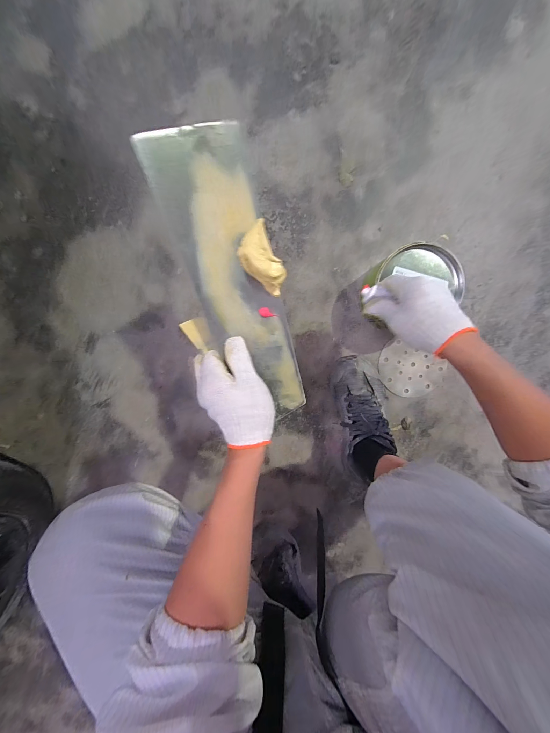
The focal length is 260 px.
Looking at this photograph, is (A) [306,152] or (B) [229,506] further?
(A) [306,152]

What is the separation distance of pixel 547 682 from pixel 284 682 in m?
0.323

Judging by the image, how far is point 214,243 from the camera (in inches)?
10.40

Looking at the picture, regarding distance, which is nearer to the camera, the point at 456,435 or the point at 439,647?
the point at 439,647

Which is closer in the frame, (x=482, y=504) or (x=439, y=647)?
(x=439, y=647)

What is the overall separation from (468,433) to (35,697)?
4.498ft

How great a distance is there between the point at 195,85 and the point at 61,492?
3.076ft

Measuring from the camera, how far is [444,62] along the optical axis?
1.574 feet

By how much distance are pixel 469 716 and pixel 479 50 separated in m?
0.882

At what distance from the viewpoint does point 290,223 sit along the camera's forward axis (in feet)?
1.743

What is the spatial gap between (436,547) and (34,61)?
0.978m

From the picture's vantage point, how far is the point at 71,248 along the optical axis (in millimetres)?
547

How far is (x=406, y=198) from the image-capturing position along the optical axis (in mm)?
516

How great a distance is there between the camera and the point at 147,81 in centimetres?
49.8

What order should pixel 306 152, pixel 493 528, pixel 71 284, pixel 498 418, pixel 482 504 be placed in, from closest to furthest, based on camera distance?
pixel 493 528 < pixel 482 504 < pixel 498 418 < pixel 306 152 < pixel 71 284

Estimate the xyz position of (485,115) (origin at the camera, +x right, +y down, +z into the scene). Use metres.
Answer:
(0.403, -0.481, 0.492)

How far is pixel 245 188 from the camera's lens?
261 millimetres

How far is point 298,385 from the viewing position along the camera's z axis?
0.386m

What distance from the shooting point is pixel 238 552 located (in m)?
0.275

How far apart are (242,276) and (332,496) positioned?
55.1 centimetres

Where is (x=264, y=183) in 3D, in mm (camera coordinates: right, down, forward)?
(-21, -372, 522)

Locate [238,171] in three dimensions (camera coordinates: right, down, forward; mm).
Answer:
(-36, -194, 254)

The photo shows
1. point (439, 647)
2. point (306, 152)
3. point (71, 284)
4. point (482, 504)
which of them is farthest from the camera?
point (71, 284)
